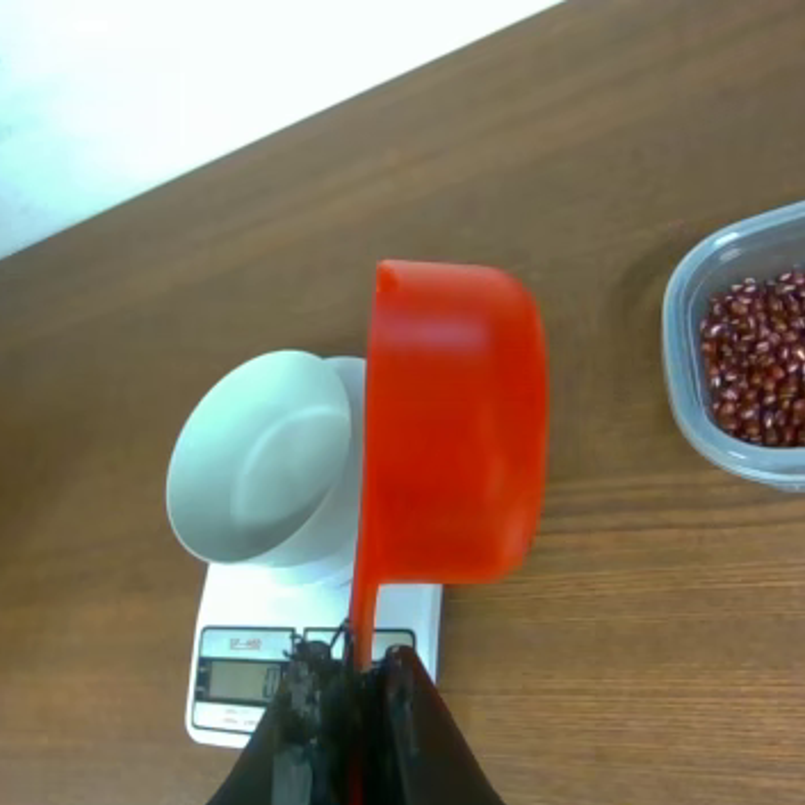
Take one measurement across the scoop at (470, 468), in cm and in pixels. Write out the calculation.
Physical span ≈ 2.3 cm
Endpoints: (367, 462), (542, 473)
Span in the image = √((542 - 367)² + (473 - 462)²) = 175 px
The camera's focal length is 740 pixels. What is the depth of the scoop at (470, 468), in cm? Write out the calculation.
Depth = focal length · physical span / span in the image = 740 · 2.3 / 175 = 9.7 cm
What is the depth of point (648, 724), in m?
0.313
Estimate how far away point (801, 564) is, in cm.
31.0
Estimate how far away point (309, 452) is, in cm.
42.6
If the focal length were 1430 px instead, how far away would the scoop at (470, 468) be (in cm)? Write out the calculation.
Depth = focal length · physical span / span in the image = 1430 · 2.3 / 175 = 18.8 cm
